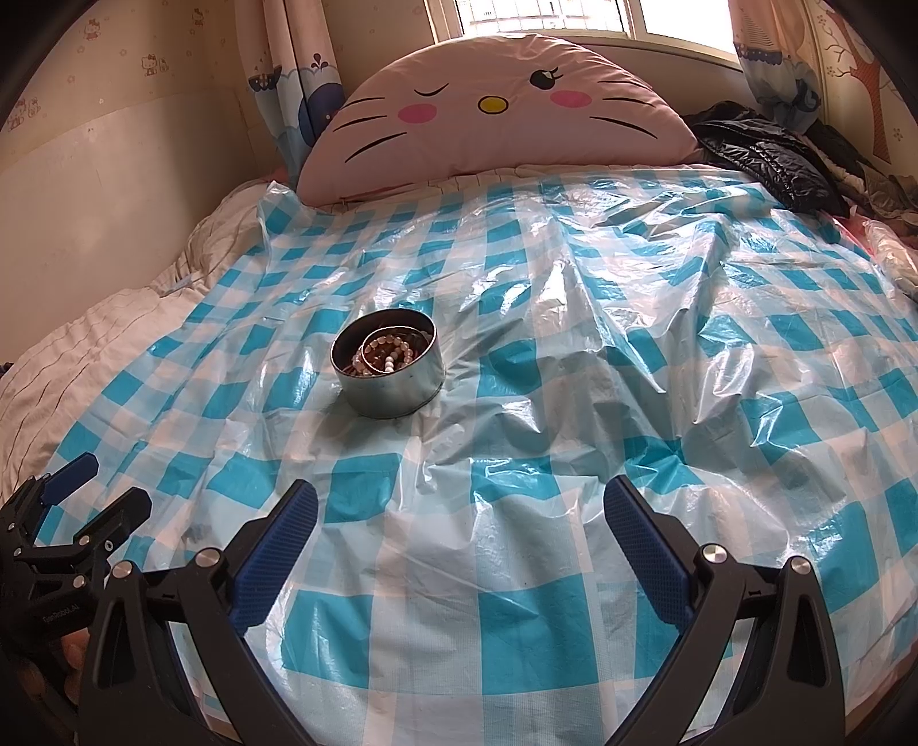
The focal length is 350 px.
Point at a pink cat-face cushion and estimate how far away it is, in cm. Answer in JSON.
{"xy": [486, 102], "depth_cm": 66.1}
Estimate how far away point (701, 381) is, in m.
0.222
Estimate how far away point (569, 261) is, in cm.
35.7
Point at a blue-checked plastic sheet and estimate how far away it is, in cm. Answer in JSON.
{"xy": [683, 335], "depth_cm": 24.4}
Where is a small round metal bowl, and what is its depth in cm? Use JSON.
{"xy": [384, 395], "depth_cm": 28.0}
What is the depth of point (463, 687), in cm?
12.0
